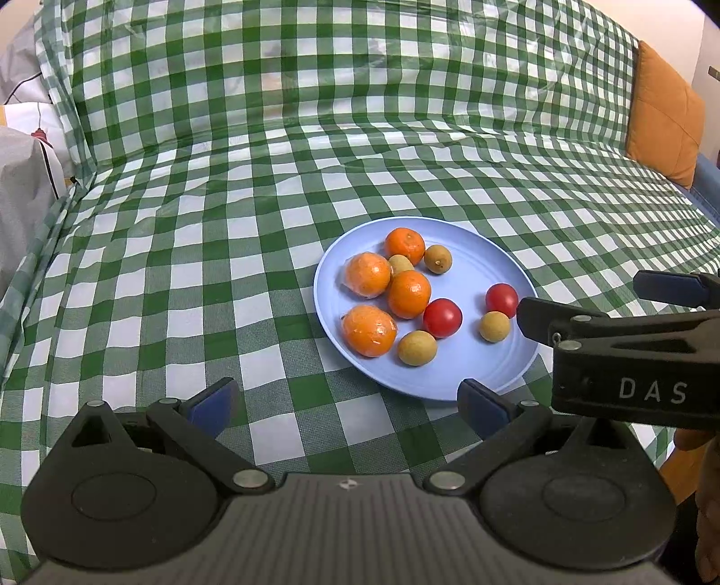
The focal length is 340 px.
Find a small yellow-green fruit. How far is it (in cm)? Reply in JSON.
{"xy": [418, 346], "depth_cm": 23.4}
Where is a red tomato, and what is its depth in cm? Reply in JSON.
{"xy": [441, 317], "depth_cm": 24.9}
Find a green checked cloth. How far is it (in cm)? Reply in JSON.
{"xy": [233, 135], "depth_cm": 47.6}
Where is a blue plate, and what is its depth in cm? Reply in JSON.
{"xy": [481, 265], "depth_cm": 31.5}
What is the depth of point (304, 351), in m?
0.246
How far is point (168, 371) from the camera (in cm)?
22.4
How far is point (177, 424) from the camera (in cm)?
7.6
